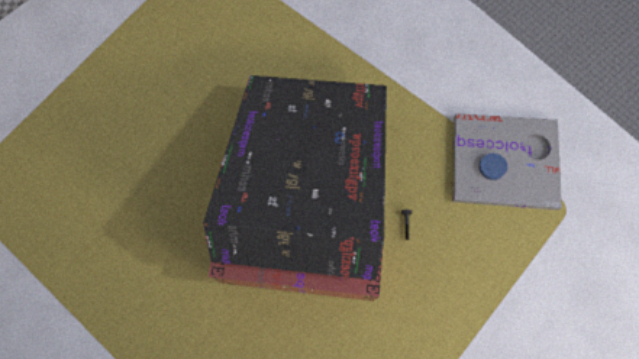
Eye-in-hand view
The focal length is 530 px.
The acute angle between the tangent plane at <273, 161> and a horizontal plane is 27°.
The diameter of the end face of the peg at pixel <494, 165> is 2.3cm.
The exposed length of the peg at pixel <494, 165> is 0.6cm.
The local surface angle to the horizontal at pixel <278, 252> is 63°.
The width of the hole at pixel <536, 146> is 2.5cm.
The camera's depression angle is 74°.
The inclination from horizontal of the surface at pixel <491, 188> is 0°.
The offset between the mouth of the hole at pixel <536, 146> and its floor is 0.7cm.
